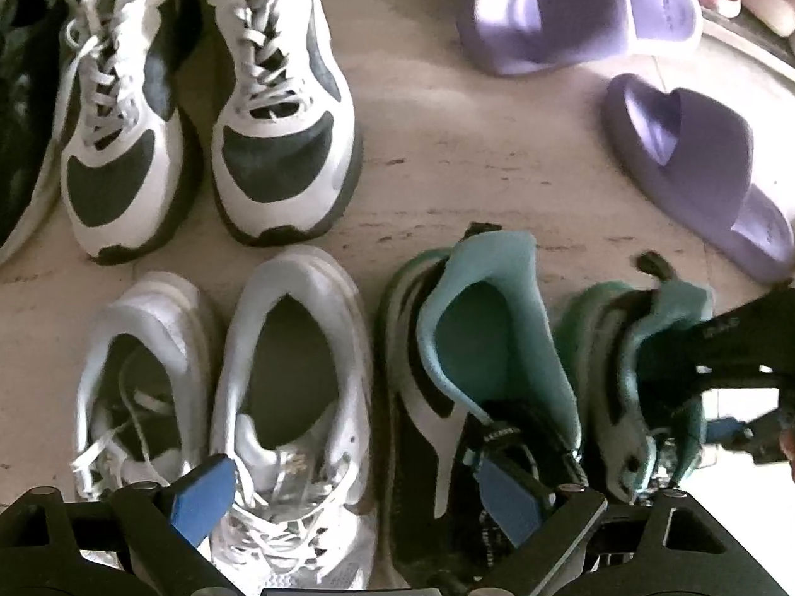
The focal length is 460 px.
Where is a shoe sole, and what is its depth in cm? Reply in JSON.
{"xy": [279, 236], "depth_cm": 26.3}
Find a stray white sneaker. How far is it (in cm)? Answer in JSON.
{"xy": [293, 395], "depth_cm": 23.3}
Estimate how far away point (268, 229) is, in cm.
25.6
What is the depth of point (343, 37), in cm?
30.4
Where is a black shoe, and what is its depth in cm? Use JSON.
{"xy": [2, 190], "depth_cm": 24.3}
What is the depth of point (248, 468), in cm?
21.5
